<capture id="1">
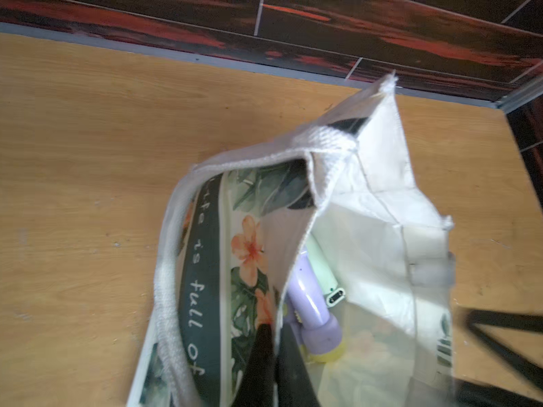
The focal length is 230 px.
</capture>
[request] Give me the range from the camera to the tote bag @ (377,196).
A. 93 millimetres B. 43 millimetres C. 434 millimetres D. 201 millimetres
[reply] D
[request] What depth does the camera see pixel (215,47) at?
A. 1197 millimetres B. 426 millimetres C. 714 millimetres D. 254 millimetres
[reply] B
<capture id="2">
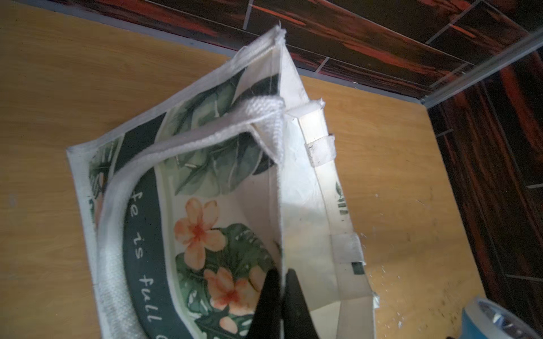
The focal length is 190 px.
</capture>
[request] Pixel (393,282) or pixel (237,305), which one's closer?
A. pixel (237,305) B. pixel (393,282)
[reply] A
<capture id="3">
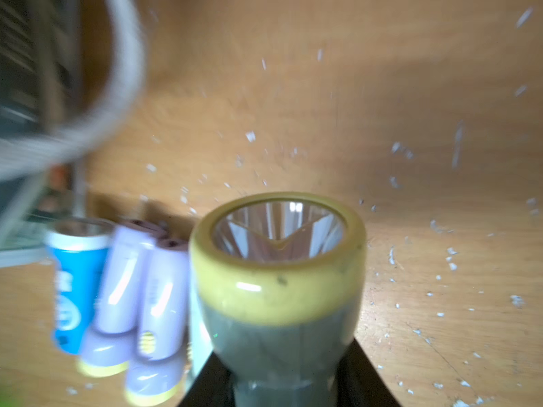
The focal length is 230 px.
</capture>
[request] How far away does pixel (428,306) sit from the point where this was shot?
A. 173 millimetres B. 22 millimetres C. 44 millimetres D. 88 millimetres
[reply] A
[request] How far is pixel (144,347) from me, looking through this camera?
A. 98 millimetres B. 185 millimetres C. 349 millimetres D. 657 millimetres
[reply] B
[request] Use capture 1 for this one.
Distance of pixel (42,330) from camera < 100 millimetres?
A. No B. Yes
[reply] A
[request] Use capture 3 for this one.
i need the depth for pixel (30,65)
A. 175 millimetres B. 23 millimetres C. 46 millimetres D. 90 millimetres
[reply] A
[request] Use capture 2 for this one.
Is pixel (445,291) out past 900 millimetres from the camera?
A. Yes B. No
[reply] B
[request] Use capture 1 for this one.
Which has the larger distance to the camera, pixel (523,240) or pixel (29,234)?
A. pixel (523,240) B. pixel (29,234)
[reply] A
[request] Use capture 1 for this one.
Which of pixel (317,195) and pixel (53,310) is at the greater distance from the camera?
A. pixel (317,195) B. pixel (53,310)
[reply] B
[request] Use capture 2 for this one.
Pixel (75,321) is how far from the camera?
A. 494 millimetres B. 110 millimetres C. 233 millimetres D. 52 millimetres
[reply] C
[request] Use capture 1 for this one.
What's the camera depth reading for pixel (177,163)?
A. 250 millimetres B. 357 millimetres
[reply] B
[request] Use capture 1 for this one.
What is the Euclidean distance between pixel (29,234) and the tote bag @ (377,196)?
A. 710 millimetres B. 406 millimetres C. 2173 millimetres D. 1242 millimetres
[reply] B
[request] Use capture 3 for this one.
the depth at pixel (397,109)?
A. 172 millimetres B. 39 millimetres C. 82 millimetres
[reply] A
